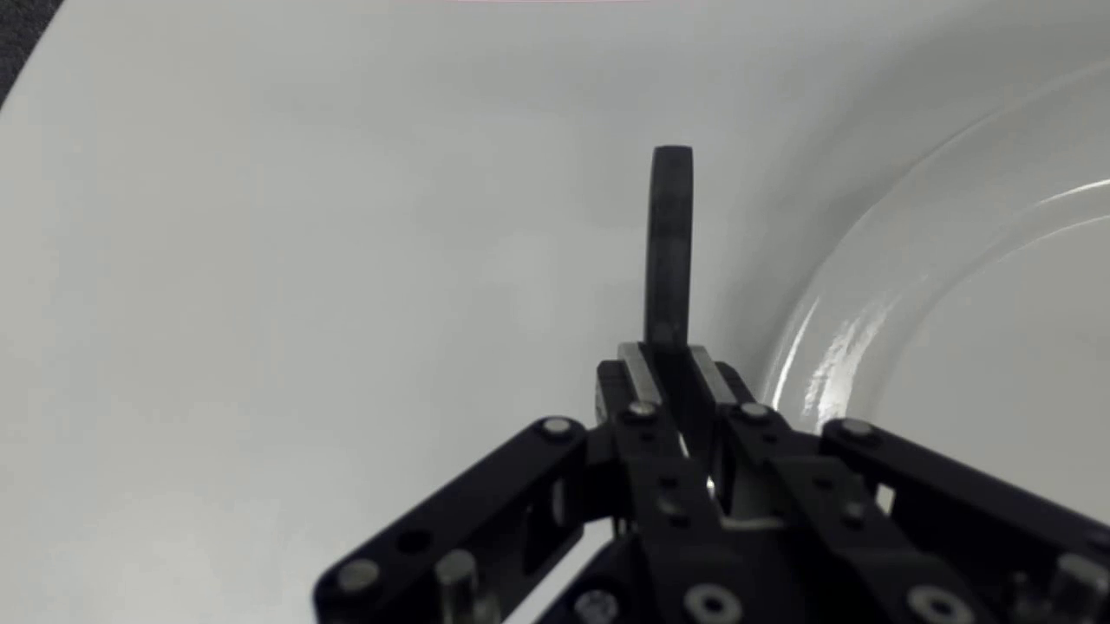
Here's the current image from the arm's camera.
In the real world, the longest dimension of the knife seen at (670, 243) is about 2 inches.
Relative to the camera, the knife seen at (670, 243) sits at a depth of 6 inches.
